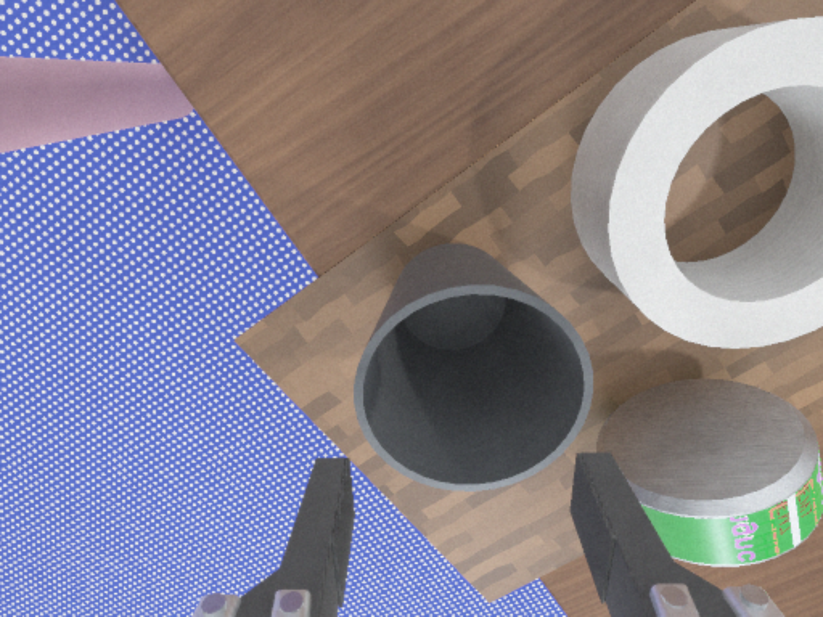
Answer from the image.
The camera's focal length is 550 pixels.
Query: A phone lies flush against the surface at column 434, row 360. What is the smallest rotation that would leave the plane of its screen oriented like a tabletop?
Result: 82 degrees.
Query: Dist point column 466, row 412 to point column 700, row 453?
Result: 97 mm.
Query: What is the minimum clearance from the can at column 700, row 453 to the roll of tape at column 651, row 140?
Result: 35 mm.
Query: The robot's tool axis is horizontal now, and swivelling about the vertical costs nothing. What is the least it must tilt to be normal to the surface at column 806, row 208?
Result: 0 degrees.
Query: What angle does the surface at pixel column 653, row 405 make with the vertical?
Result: 0 degrees.
